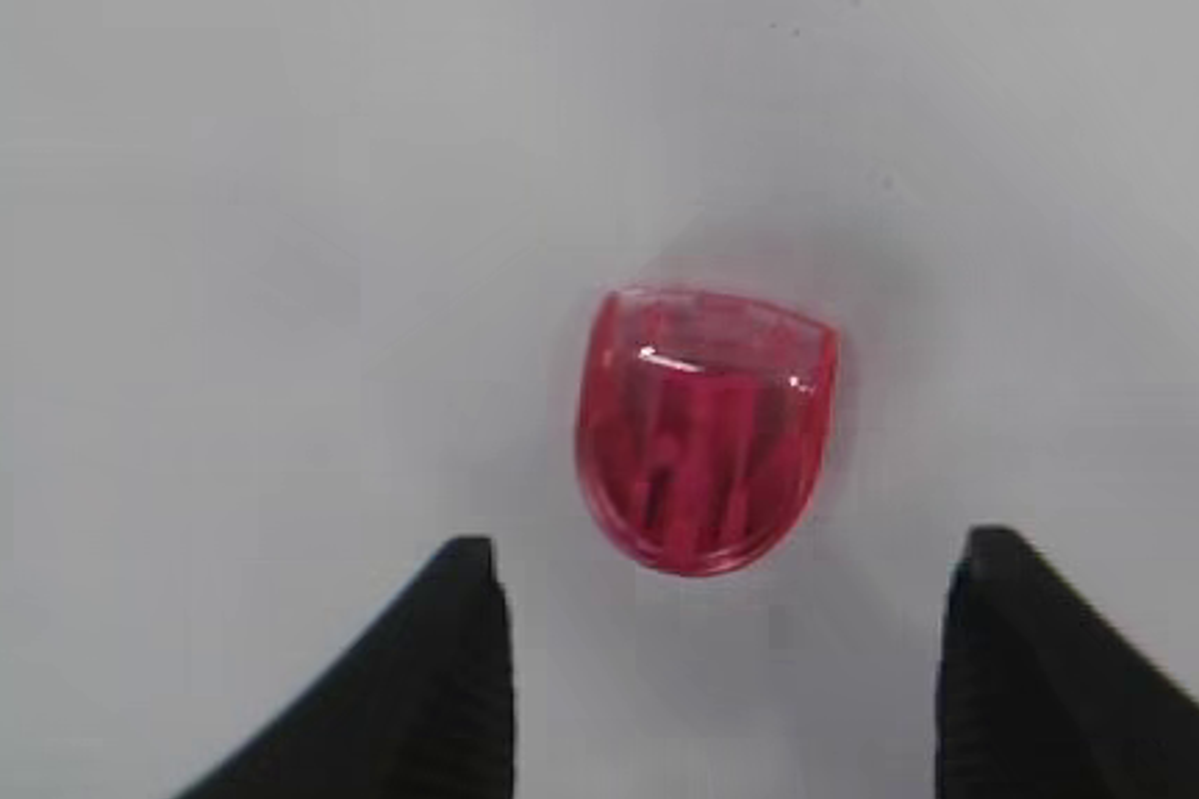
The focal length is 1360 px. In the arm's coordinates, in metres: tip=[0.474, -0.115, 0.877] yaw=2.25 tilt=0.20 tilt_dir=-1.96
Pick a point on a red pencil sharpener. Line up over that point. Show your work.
Red pencil sharpener: at (703, 431)
Spot straight below the gripper: (758, 323)
Error right in the image ≈ -0.007 m
Error up in the image ≈ -0.015 m
Image right, in the arm's axes = (cos(yaw), sin(yaw)) = (cos(2.25), sin(2.25)) = (-0.628, 0.778)
Image up, in the arm's axes = (-sin(yaw), cos(yaw)) = (-0.778, -0.628)
Move = error right * image right + error up * image up = -0.007 * (-0.628, 0.778) + (-0.015) * (-0.778, -0.628) = (0.016, 0.004) m
Target = tip + move = (0.474, -0.115) + (0.016, 0.004) = (0.490, -0.111) m
Length of the move = sqrt(0.016^2 + 0.004^2) = 0.016 m
Lined up before the move (within 0.02 m)? 0.016 < 0.02, so yes
